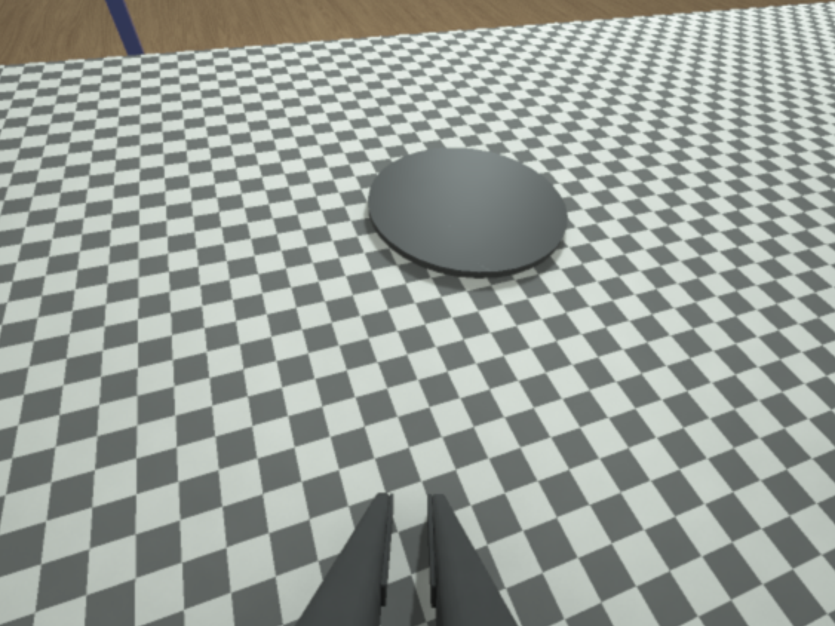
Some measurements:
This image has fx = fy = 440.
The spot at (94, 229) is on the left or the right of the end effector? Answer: left
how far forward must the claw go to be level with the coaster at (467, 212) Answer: 10.0cm
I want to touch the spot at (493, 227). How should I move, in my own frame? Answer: right: 3.6cm; up: 7.7cm; forward: 9.3cm
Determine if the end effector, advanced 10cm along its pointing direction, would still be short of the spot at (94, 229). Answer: no
